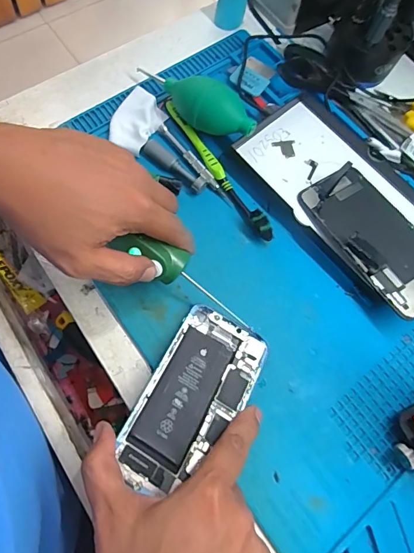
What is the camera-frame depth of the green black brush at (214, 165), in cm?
40.9
